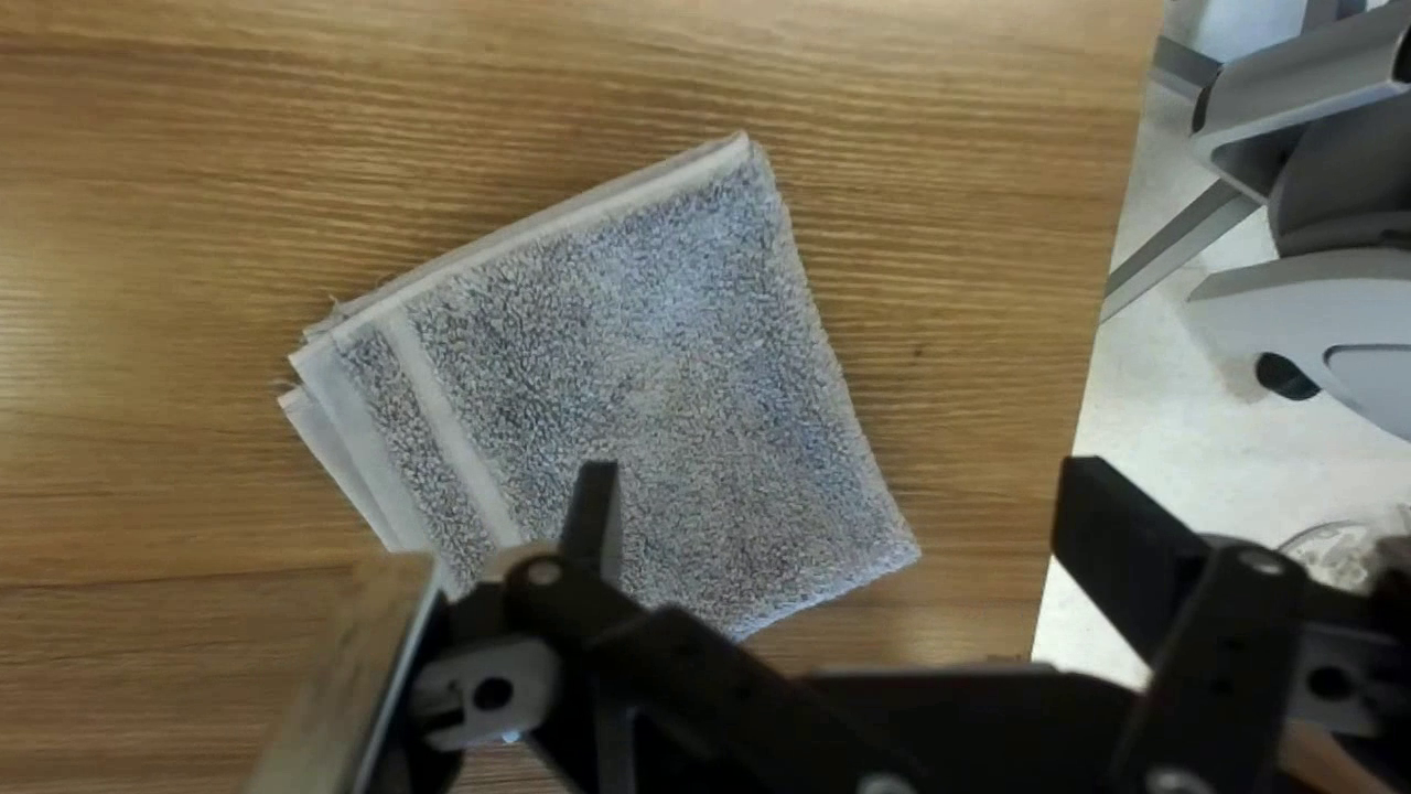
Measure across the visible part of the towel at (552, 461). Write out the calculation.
True size ≈ 18.0 cm
Edge pixels: (379, 536), (828, 344)
Size in the image = √((828 - 379)² + (536 - 344)²) = 488 px
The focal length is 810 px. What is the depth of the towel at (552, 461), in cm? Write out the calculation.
Depth = focal length × true size / size in the image = 810 × 18.0 / 488 = 29.9 cm
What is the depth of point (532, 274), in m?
0.28
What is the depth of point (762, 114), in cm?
28.6
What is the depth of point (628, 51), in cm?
27.5
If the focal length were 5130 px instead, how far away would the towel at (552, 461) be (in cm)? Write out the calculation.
Depth = focal length × true size / size in the image = 5130 × 18.0 / 488 = 189.2 cm
